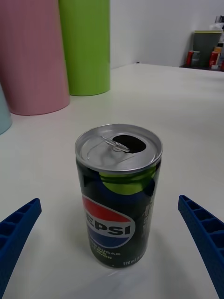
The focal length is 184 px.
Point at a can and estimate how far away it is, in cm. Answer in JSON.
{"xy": [119, 196], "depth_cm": 9.9}
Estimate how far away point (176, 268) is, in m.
0.145
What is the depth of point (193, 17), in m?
1.267
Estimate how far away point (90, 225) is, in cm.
12.8
